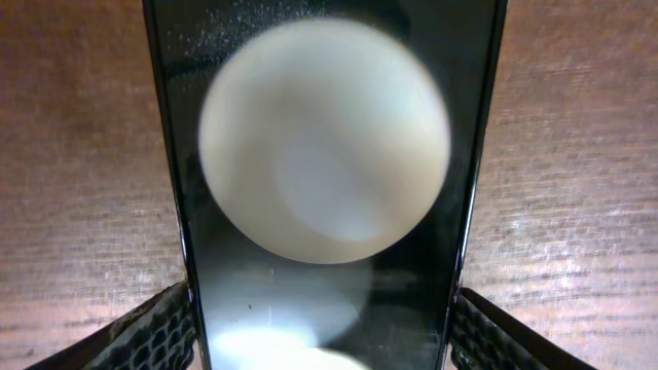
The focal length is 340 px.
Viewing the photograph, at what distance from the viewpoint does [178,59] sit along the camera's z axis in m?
0.07

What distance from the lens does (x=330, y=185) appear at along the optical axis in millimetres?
80

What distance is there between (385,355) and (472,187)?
0.06 metres

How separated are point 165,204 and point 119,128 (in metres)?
0.02

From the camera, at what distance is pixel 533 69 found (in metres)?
0.08

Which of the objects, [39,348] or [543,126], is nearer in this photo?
[543,126]

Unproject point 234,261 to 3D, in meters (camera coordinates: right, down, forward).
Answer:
(-0.025, 0.020, 0.087)

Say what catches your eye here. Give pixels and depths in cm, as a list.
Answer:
- glossy screen (327, 298): 9.1 cm

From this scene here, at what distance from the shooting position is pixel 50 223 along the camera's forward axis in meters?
0.09

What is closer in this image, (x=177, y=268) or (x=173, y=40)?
(x=173, y=40)

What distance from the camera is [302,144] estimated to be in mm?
77

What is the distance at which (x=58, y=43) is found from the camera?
7.9 cm

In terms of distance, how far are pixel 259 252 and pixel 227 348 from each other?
3.4cm

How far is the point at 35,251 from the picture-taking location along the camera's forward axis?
97 millimetres

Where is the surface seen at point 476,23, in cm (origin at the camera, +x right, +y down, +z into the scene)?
(3.2, -3.5, 7.2)

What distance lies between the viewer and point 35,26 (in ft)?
0.26

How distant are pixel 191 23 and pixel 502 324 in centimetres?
9.4
